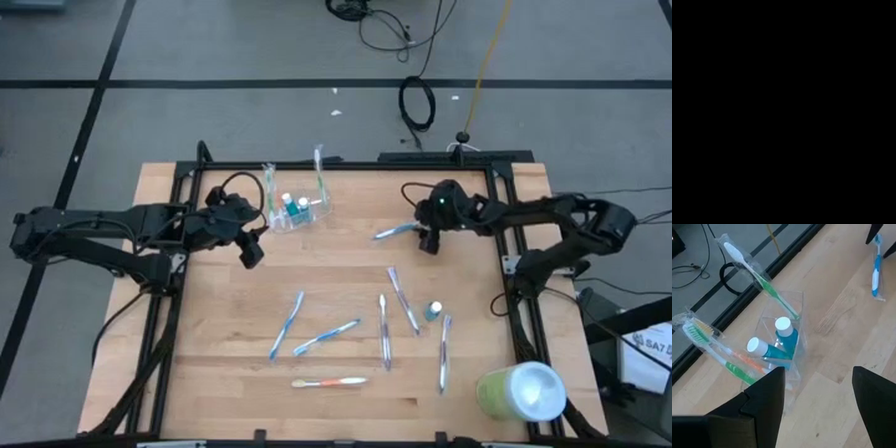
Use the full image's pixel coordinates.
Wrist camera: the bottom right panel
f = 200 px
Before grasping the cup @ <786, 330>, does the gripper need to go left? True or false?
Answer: true
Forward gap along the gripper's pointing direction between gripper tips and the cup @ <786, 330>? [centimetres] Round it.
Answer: Approximately 17 cm.
